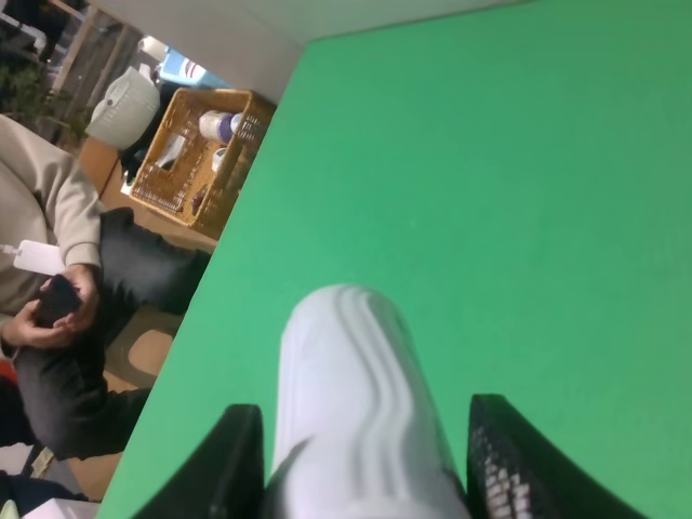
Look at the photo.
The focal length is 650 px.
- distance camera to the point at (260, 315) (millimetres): 606
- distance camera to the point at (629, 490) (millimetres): 308
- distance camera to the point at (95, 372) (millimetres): 1313
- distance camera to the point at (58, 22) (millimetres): 4016
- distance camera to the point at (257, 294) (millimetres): 624
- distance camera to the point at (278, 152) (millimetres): 709
